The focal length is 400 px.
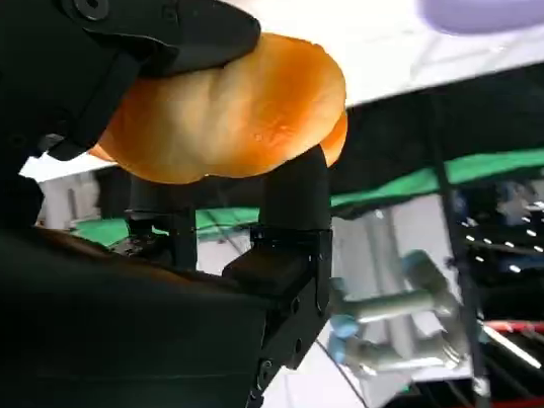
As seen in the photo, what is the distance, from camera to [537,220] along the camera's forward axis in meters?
4.463

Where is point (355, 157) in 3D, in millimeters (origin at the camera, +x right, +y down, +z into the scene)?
(168, -95, 809)

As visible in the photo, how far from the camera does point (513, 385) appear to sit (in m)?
4.043

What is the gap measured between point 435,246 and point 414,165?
1.047 meters

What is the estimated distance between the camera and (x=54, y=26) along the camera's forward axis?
6.4cm

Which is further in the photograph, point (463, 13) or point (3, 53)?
point (463, 13)

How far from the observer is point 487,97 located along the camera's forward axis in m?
0.746

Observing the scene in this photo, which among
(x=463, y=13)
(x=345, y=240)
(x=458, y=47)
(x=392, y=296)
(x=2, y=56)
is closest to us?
(x=2, y=56)

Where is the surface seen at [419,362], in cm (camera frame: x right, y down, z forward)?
(57.6, 62.1, 155.5)

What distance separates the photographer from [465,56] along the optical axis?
1.224 ft

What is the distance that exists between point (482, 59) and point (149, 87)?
1.322ft

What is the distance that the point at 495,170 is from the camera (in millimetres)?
886

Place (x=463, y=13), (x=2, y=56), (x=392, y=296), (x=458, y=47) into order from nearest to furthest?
1. (x=2, y=56)
2. (x=463, y=13)
3. (x=458, y=47)
4. (x=392, y=296)

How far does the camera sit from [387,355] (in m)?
1.552

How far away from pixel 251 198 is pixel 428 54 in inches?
21.02

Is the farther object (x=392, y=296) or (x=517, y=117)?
(x=392, y=296)

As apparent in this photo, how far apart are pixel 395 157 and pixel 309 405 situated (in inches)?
59.06

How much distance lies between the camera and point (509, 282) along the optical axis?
15.123ft

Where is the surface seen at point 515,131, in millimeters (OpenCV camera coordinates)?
(452, -136, 740)

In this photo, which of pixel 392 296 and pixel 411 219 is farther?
pixel 411 219

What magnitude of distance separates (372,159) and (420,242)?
1.058 metres

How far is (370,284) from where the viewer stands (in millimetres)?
1719

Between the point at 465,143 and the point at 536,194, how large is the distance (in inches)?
172.56
